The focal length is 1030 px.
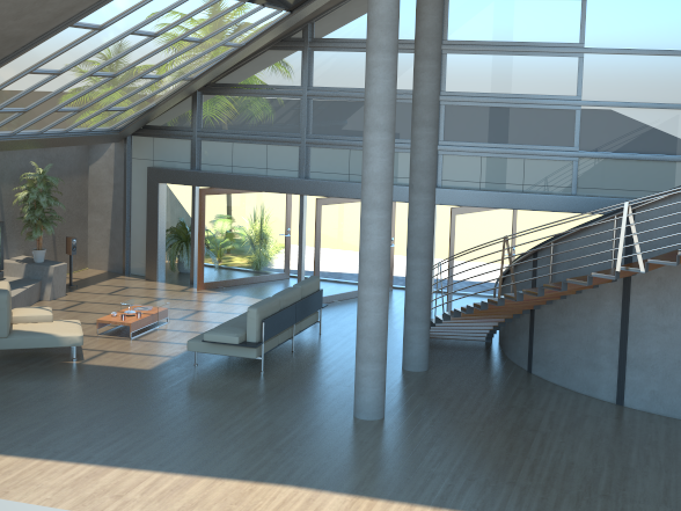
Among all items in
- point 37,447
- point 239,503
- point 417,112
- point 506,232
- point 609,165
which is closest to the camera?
point 239,503

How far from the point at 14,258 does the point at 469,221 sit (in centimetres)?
843

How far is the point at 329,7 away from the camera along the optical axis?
18350mm

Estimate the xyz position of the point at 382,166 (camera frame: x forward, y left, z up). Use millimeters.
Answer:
(12006, -497, 1048)

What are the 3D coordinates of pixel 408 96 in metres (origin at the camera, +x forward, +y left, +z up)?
(18.16, -1.21, 2.83)

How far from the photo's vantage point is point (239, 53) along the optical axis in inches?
717

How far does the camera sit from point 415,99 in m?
14.1

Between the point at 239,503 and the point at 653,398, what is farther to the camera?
the point at 653,398

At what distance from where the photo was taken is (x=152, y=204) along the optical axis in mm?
20497

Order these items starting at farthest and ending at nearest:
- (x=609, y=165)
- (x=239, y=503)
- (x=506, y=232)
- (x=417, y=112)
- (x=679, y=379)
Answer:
1. (x=506, y=232)
2. (x=609, y=165)
3. (x=417, y=112)
4. (x=679, y=379)
5. (x=239, y=503)

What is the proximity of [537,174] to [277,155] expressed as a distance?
4.92 meters

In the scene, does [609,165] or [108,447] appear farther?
[609,165]

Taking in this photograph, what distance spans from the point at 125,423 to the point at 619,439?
18.8 ft

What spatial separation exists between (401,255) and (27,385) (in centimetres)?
1278

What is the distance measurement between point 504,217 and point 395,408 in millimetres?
7115

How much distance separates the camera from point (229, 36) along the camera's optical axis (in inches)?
672

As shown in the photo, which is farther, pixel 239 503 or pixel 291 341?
pixel 291 341

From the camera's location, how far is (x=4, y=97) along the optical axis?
14.9 metres

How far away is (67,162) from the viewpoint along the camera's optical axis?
20830mm

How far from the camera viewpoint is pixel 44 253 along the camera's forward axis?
18937mm

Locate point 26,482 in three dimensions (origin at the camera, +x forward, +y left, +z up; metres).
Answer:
(10.33, 3.07, -2.21)

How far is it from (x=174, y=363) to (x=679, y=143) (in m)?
9.12

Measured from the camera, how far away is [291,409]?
1282 cm
